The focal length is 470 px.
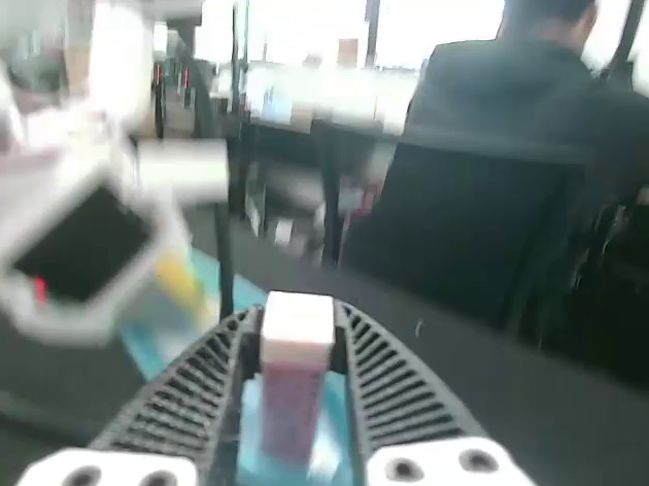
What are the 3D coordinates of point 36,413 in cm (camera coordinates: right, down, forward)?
(-21.1, 12.5, 34.0)

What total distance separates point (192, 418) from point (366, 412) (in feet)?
0.107

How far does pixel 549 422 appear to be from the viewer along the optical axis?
0.374 metres

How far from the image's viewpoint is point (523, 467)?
0.332m

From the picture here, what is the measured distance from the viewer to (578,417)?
0.382 metres

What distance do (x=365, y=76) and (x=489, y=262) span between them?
5.810 ft

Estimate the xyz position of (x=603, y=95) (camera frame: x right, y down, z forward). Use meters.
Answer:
(0.387, -0.205, 0.656)

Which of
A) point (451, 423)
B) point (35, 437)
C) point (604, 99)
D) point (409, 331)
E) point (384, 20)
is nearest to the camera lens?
point (451, 423)

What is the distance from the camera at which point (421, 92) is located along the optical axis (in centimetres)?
82.1

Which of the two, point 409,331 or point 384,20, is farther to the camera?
point 384,20

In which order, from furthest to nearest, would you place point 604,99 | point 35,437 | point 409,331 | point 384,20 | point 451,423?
point 384,20, point 604,99, point 409,331, point 35,437, point 451,423

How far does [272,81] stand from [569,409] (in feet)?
8.155

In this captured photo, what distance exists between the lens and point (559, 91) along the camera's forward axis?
683 millimetres

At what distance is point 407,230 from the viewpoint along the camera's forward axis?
76.2cm

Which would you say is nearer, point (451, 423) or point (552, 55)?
point (451, 423)

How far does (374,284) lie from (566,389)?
0.714 feet

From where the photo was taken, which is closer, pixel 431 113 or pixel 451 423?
pixel 451 423

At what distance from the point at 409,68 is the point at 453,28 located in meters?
0.247

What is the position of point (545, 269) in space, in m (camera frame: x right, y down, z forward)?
(0.334, 0.040, 0.715)

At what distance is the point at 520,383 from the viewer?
0.414m

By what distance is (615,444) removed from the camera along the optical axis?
359 mm

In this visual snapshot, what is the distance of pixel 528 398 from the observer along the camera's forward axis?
1.302 feet

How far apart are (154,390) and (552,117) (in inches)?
28.92
